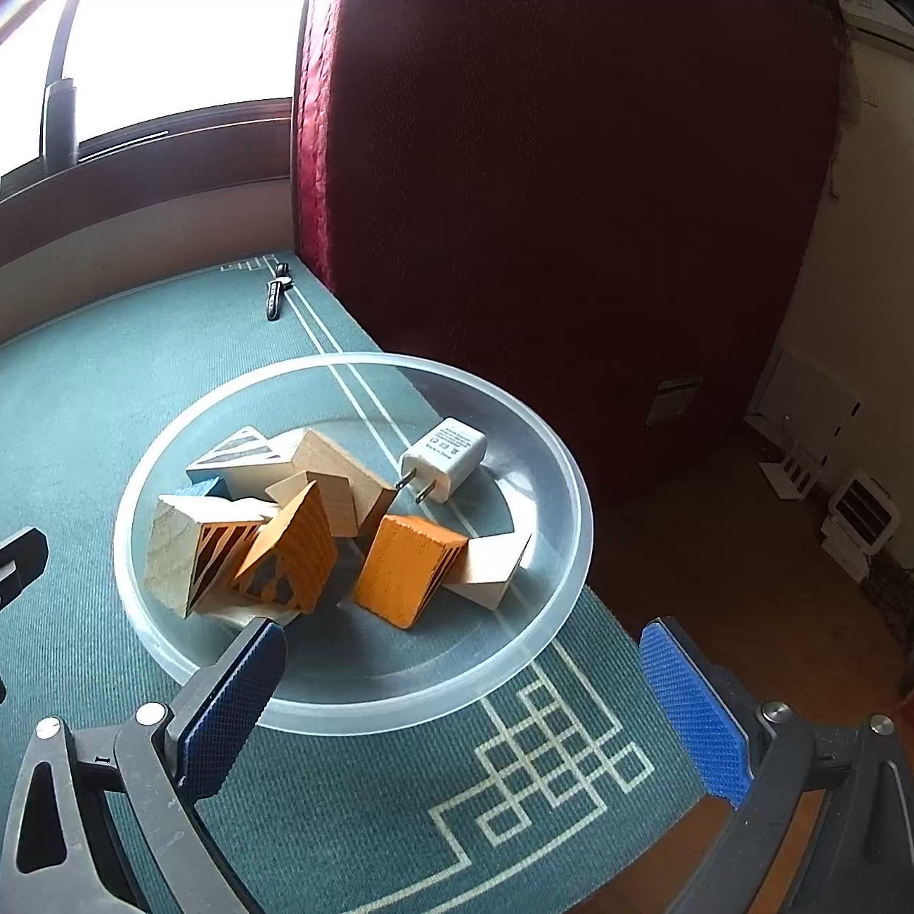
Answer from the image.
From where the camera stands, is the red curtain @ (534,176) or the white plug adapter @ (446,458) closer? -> The white plug adapter is the nearer one.
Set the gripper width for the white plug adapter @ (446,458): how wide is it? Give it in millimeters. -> Best guess: 32 mm.
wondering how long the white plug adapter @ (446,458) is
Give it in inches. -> Looks like 1.9 in.
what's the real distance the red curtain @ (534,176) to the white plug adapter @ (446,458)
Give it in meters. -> Estimated: 0.488 m.
